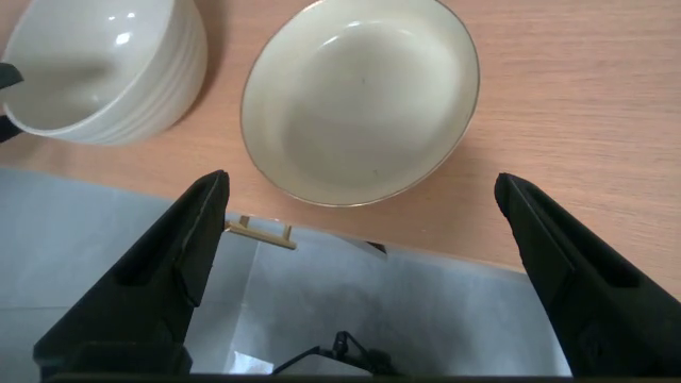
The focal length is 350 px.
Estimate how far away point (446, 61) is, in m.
0.223
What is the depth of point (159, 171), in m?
0.281
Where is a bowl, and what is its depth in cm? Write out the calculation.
Pixel: (363, 84)
Endpoints: (243, 103), (476, 103)
Span in pixels = 476 - 243 = 233 px
Physical span ≈ 15.2 cm
Distance = focal length · physical span / span in pixels = 350 · 15.2 / 233 = 22.8 cm
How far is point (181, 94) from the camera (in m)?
0.248
